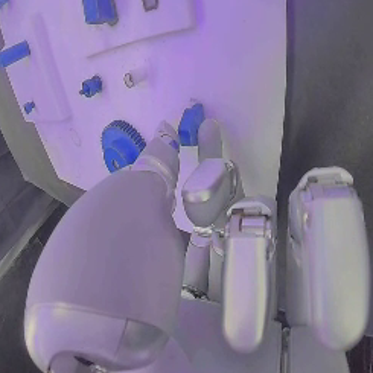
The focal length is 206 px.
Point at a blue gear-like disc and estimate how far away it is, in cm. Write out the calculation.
Position in the image: (119, 142)
Edge pixels: (104, 159), (134, 129)
Size in the image = √((134 - 104)² + (159 - 129)²) = 42 px
True size ≈ 4.1 cm
Distance = focal length × true size / size in the image = 206 × 4.1 / 42 = 20.1 cm
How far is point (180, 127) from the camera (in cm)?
13.1
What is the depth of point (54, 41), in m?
0.18
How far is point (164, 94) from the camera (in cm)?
15.1
